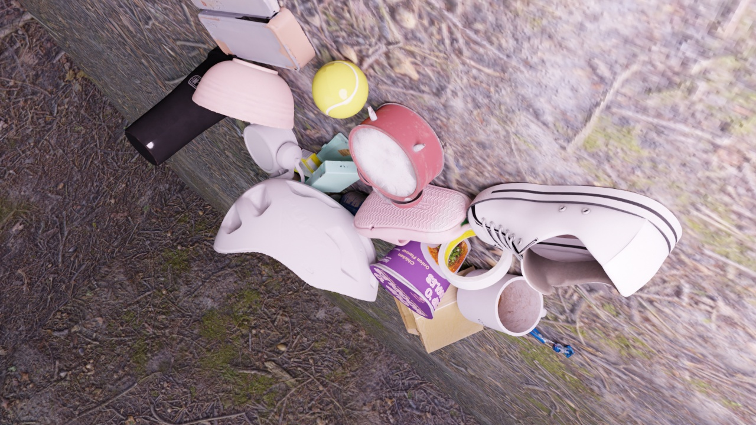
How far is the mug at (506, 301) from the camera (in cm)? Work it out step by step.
Edges: (457, 304), (543, 304)
Physical span parallel to the image plane ≈ 12.7 cm
Span in pixels = 543 - 457 = 86 px
Focal length ≈ 540 px
Depth = focal length · physical span / span in pixels = 540 · 12.7 / 86 = 79.7 cm
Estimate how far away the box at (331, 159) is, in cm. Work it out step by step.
Edges: (338, 133), (338, 192)
Physical span parallel to the image plane ≈ 10.0 cm
Span in pixels = 192 - 133 = 59 px
Depth = focal length · physical span / span in pixels = 540 · 10.0 / 59 = 91.5 cm
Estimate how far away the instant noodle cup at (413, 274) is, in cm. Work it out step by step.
Edges: (465, 239), (423, 316)
Physical span parallel to the image plane ≈ 13.3 cm
Span in pixels = √((465 - 423)² + (316 - 239)²) = 88 px
Depth = focal length · physical span / span in pixels = 540 · 13.3 / 88 = 81.6 cm
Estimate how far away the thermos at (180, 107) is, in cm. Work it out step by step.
Edges: (134, 147), (233, 57)
Physical span parallel to the image plane ≈ 21.8 cm
Span in pixels = √((233 - 134)² + (147 - 57)²) = 134 px
Depth = focal length · physical span / span in pixels = 540 · 21.8 / 134 = 87.9 cm
